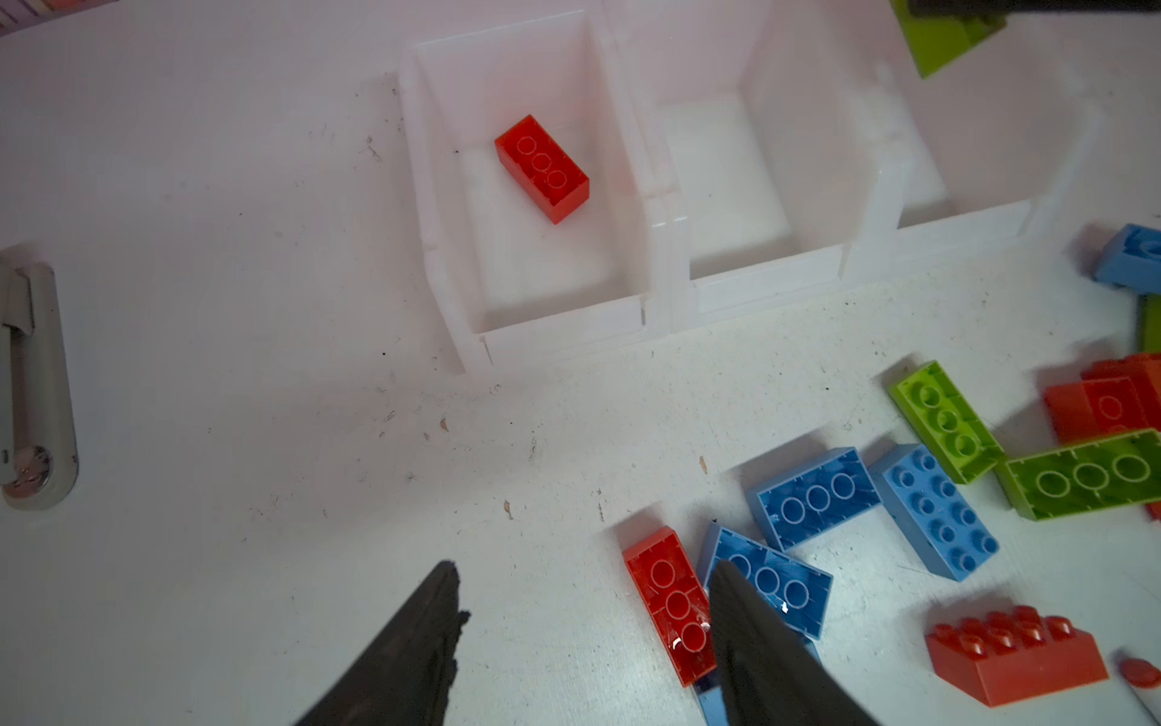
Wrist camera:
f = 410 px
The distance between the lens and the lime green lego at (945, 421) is 25.3 centimetres.
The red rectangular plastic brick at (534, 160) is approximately 3.6 centimetres in width.
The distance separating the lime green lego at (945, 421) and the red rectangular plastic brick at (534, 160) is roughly 30.5 centimetres.
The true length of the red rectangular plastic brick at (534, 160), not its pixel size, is 6.9 centimetres.
